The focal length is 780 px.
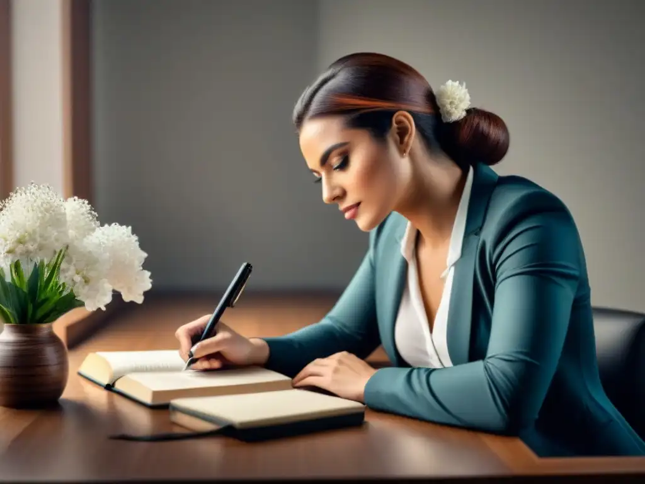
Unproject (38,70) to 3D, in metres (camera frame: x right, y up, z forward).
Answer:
(-0.81, 0.49, 2.21)

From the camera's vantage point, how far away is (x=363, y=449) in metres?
0.88

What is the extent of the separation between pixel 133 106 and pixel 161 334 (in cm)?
122

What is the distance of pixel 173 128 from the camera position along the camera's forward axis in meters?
2.81

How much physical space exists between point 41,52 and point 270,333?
108 centimetres

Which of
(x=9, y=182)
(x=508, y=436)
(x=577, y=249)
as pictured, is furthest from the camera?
(x=9, y=182)

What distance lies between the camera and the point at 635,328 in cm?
147

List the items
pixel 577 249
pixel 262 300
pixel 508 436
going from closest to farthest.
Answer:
pixel 508 436
pixel 577 249
pixel 262 300

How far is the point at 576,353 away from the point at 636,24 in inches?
77.2

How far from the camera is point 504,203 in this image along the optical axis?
1272mm

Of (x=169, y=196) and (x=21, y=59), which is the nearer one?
(x=21, y=59)

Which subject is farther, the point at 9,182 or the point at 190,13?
the point at 190,13

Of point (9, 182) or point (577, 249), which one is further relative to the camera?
point (9, 182)

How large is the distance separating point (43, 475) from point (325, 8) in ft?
7.73

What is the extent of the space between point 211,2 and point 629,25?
1522 millimetres

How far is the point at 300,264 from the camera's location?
9.50 feet

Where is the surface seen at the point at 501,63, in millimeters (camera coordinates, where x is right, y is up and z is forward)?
(665, 660, 2881)

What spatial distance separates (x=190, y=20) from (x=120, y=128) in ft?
1.52

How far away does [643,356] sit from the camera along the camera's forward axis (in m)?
1.46

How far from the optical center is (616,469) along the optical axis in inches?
31.6

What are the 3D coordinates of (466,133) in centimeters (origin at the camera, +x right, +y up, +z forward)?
(25, 19, 135)

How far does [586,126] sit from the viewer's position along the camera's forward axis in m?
2.84

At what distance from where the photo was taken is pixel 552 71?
287cm
